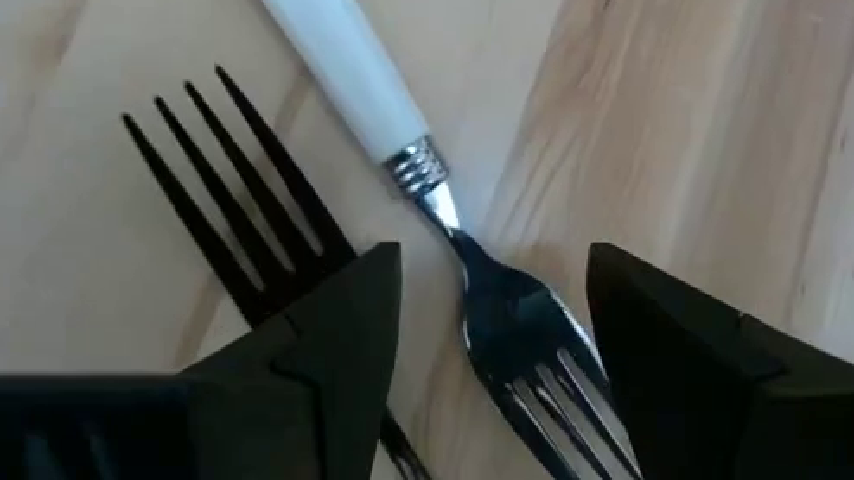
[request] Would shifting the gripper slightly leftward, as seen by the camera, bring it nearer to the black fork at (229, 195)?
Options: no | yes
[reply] yes
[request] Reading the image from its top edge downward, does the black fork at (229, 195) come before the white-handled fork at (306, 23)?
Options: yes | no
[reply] no
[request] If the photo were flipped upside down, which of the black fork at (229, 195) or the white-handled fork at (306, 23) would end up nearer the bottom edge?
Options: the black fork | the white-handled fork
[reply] the white-handled fork
